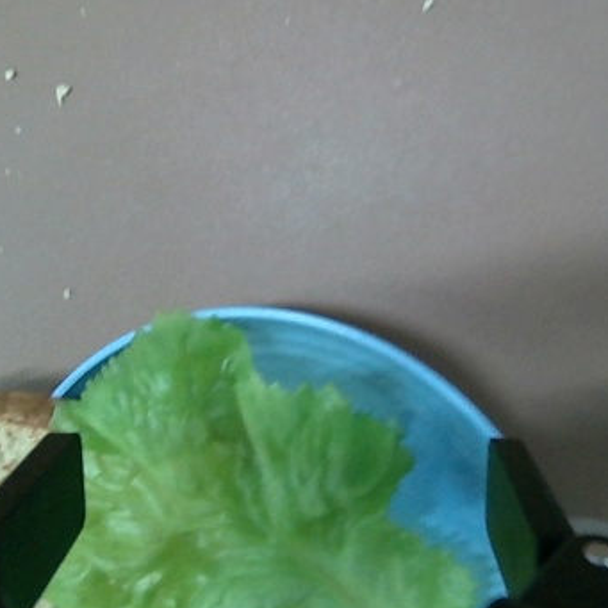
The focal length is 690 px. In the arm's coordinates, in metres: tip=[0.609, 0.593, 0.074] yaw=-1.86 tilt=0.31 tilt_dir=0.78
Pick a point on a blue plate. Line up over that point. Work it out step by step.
Blue plate: pixel (300, 346)
Going straight down, the gripper lands at: (338, 407)
Offset right in the image ≈ -0.017 m
Offset up in the image ≈ 0.015 m
Image right, in the arm's axes = (cos(yaw), sin(yaw)) = (cos(-1.86), sin(-1.86)) = (-0.285, -0.958)
Image up, in the arm's axes = (-sin(yaw), cos(yaw)) = (0.958, -0.285)
Move = offset right × image right + offset up × image up = -0.017 × (-0.285, -0.958) + 0.015 × (0.958, -0.285) = (0.019, 0.012) m
Goal = tip + move = (0.609, 0.593) + (0.019, 0.012) = (0.628, 0.605) m
Length of the move = √(0.019² + 0.012²) = 0.022 m
Lined up before moving (within 0.02 m)? 0.022 ≥ 0.02, so no
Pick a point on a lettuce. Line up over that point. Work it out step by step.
Lettuce: pixel (239, 492)
Going straight down, the gripper lands at: (338, 407)
Offset right in the image ≈ -0.029 m
Offset up in the image ≈ -0.024 m
Image right, in the arm's axes = (cos(yaw), sin(yaw)) = (cos(-1.86), sin(-1.86)) = (-0.285, -0.958)
Image up, in the arm's axes = (-sin(yaw), cos(yaw)) = (0.958, -0.285)
Move = offset right × image right + offset up × image up = -0.029 × (-0.285, -0.958) + (-0.024) × (0.958, -0.285) = (-0.015, 0.035) m
Goal = tip + move = (0.609, 0.593) + (-0.015, 0.035) = (0.594, 0.628) m
Length of the move = √((-0.015)² + 0.035²) = 0.038 m
Lined up before moving (within 0.02 m)? 0.038 ≥ 0.02, so no
